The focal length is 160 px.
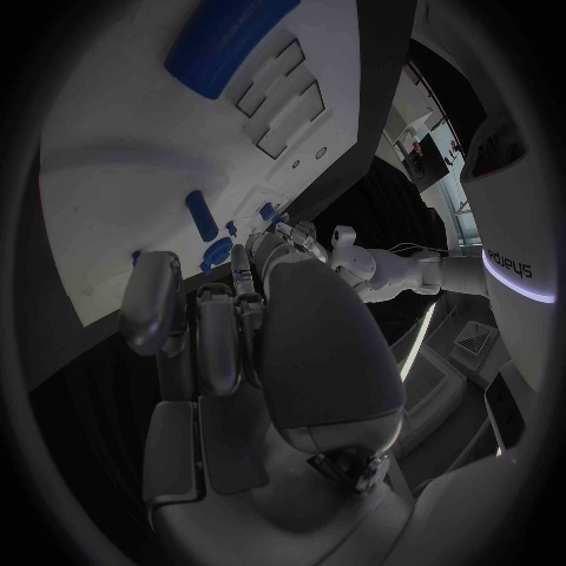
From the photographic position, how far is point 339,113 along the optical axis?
159 mm

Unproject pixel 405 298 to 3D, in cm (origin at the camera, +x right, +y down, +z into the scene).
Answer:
(117.7, 12.9, 121.0)

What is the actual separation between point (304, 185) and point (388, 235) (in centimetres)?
120.2

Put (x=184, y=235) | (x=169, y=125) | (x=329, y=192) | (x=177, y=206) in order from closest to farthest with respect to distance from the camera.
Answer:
(x=169, y=125), (x=177, y=206), (x=184, y=235), (x=329, y=192)

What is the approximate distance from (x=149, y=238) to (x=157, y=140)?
7.7 centimetres

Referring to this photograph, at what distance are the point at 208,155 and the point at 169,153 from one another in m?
0.037

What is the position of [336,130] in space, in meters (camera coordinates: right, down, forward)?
(0.086, -0.182, 0.188)

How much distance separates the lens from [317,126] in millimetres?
160

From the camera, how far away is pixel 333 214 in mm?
1086

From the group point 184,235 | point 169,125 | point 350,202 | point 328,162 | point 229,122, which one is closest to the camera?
point 169,125

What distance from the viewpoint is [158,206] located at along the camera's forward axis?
0.105 m

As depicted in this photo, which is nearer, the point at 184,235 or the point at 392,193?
the point at 184,235

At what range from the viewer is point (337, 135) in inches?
7.94

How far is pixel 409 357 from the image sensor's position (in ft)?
6.148

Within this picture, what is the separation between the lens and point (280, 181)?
0.765 feet

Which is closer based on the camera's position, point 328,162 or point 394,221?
point 328,162

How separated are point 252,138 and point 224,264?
363 millimetres

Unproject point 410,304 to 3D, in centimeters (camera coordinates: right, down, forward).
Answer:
(125.3, 17.6, 119.9)

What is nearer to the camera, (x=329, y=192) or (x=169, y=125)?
(x=169, y=125)

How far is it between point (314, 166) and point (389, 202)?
132.4 cm

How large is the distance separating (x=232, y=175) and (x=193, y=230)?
2.92 inches

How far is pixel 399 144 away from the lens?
1.090 metres

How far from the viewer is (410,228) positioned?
113.9 centimetres
